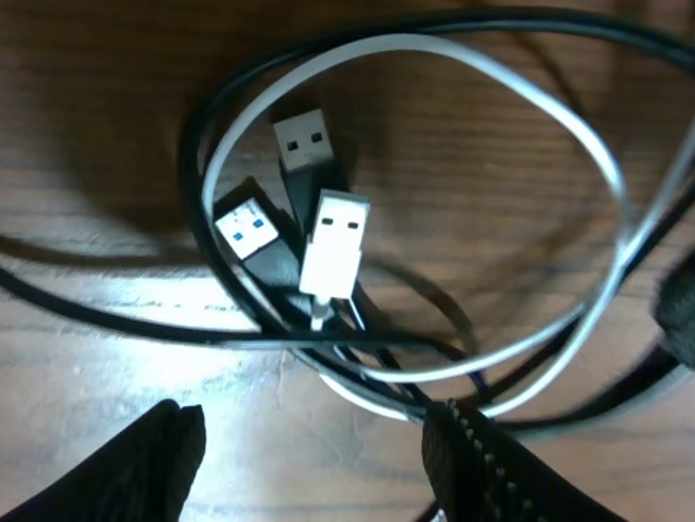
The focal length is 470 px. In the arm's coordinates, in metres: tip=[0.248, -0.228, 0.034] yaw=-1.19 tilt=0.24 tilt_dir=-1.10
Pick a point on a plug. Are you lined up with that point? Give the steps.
Plug: at (335, 239)
Where the gripper would land: (277, 324)
Error right in the picture ≈ 0.013 m
Error up in the picture ≈ 0.028 m
Picture right, in the arm's axes = (cos(yaw), sin(yaw)) = (cos(-1.19), sin(-1.19)) = (0.372, -0.928)
Picture up, in the arm's axes = (-sin(yaw), cos(yaw)) = (0.928, 0.372)
Move = error right × picture right + error up × picture up = 0.013 × (0.372, -0.928) + 0.028 × (0.928, 0.372) = (0.031, -0.002) m
Goal = tip + move = (0.248, -0.228) + (0.031, -0.002) = (0.279, -0.230) m
Distance to move = √(0.031² + (-0.002)²) = 0.031 m
Lined up (within 0.02 m)? 0.031 ≥ 0.02, so no
